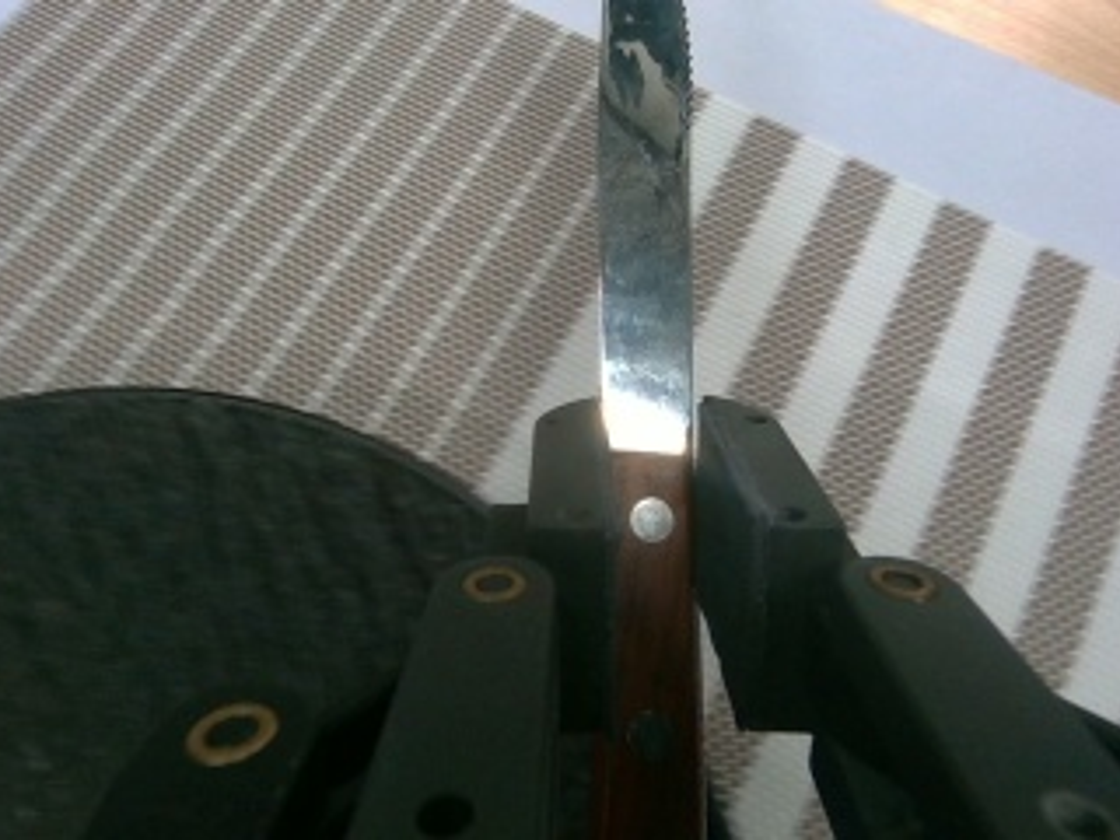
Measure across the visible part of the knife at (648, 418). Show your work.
Actual span ≈ 1.1 cm
Edges: (603, 418), (691, 418)
Span in pixels = 691 - 603 = 88 px
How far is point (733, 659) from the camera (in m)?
0.08
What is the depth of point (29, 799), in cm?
12.1
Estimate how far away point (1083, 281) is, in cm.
15.9
